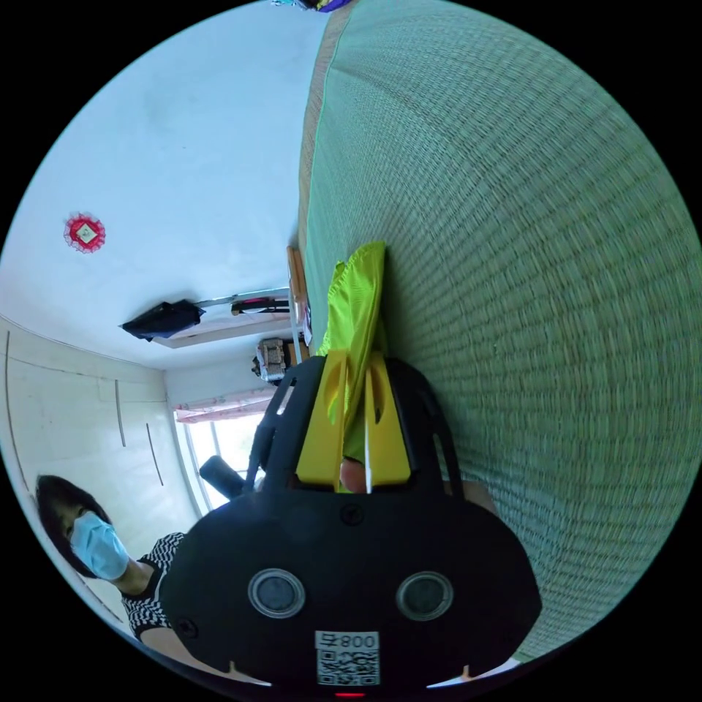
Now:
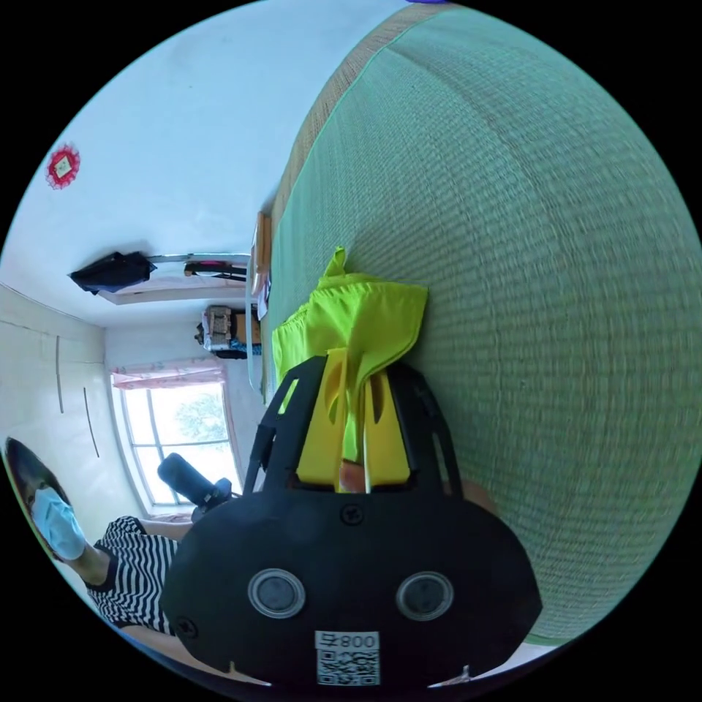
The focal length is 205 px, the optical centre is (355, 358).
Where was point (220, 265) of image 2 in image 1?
[264, 301]
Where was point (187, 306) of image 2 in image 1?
[241, 343]
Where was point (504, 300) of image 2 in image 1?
[469, 293]
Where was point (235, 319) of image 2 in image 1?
[287, 348]
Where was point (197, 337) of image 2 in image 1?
[253, 370]
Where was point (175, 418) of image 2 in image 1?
[240, 447]
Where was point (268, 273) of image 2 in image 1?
[306, 300]
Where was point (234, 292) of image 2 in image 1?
[282, 324]
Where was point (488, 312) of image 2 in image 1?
[458, 310]
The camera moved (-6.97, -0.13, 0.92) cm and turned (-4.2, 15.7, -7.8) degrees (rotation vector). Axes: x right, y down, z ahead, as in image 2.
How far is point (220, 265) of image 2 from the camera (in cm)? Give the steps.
Match in image 1: (264, 301)
Lens distortion: too large to triangulate
Depth ≈ 175.7 cm
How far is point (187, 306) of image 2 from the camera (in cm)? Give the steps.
Match in image 1: (241, 343)
Lens distortion: too large to triangulate
Depth ≈ 282.9 cm
